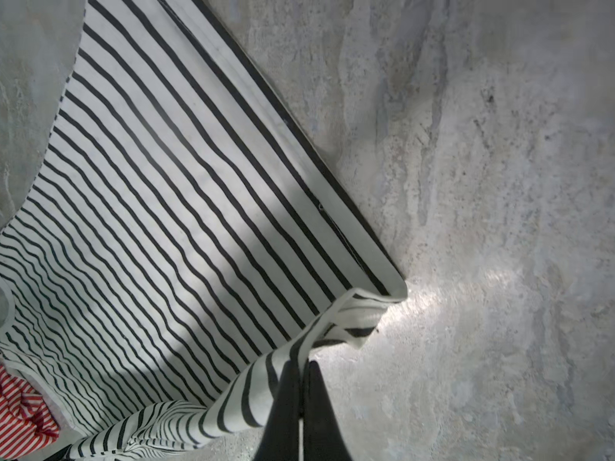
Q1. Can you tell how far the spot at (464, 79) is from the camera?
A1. 13.7 cm

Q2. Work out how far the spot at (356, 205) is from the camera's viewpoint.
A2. 17.1 cm

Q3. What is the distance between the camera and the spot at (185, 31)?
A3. 17.0 cm

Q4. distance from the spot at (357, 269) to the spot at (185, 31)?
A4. 19.1 cm

